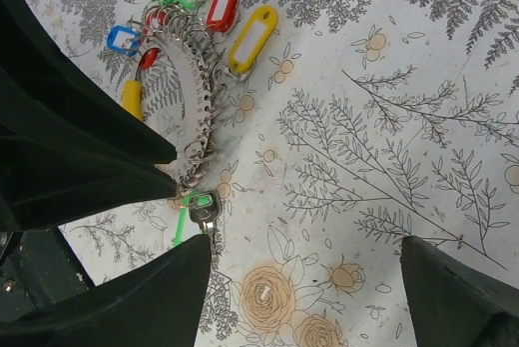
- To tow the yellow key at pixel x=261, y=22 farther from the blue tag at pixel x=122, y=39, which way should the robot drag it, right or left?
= right
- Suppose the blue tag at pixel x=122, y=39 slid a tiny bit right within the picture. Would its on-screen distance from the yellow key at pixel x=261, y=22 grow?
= no
